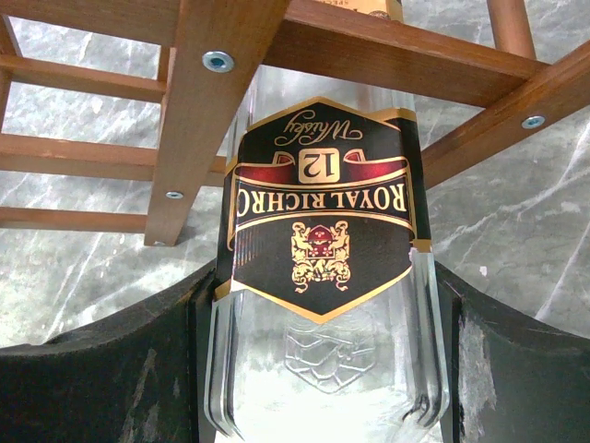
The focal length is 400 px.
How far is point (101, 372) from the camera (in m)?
0.07
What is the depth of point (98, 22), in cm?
10.6
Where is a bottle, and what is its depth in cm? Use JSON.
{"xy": [326, 373], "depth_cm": 9.9}
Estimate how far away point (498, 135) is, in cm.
14.6
